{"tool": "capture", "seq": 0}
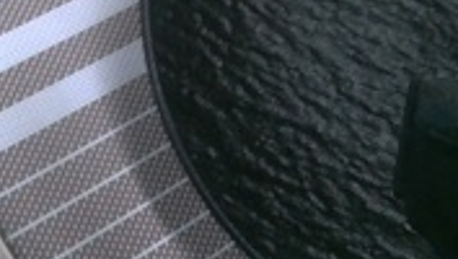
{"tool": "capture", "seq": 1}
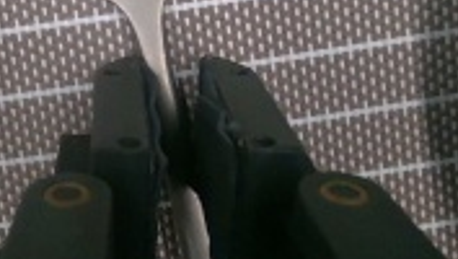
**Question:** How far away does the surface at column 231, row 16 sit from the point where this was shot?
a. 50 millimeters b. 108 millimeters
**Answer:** b

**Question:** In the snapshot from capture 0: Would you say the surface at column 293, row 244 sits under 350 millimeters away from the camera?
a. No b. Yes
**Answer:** b

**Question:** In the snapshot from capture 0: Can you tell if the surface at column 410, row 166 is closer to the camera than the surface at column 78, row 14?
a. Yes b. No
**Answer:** a

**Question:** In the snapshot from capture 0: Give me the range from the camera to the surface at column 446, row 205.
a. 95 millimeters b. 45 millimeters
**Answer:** a

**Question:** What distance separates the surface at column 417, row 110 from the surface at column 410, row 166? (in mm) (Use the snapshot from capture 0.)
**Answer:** 10 millimeters.

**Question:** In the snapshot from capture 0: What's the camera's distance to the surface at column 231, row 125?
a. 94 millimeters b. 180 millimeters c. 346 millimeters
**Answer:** b

